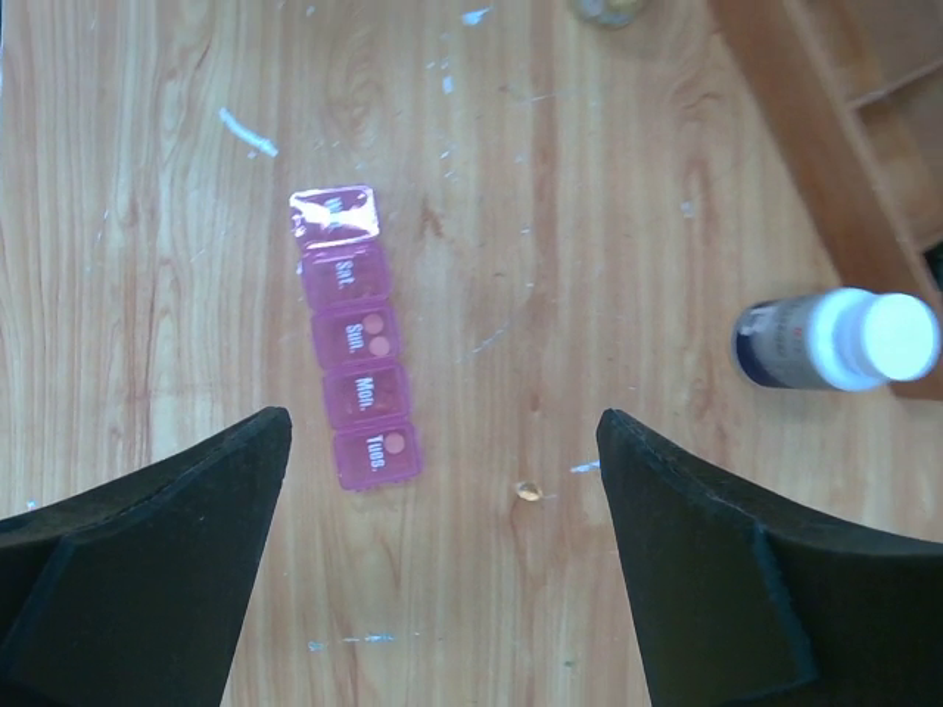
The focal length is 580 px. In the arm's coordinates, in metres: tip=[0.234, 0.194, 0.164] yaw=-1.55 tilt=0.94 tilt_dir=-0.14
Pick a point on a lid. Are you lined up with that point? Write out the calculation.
Lid: at (899, 324)
Going straight down, the gripper lands at: (395, 404)
Gap right in the image ≈ 0.215 m
Gap up in the image ≈ 0.037 m
Image right, in the arm's axes = (cos(yaw), sin(yaw)) = (cos(-1.55), sin(-1.55)) = (0.021, -1.000)
Image up, in the arm's axes = (-sin(yaw), cos(yaw)) = (1.000, 0.021)
Move = gap right · image right + gap up · image up = 0.215 · (0.021, -1.000) + 0.037 · (1.000, 0.021) = (0.042, -0.214) m
Target = tip + move = (0.234, 0.194) + (0.042, -0.214) = (0.276, -0.020) m
Distance to move = √(0.042² + (-0.214)²) = 0.218 m
Lined up (within 0.02 m)? 0.218 ≥ 0.02, so no
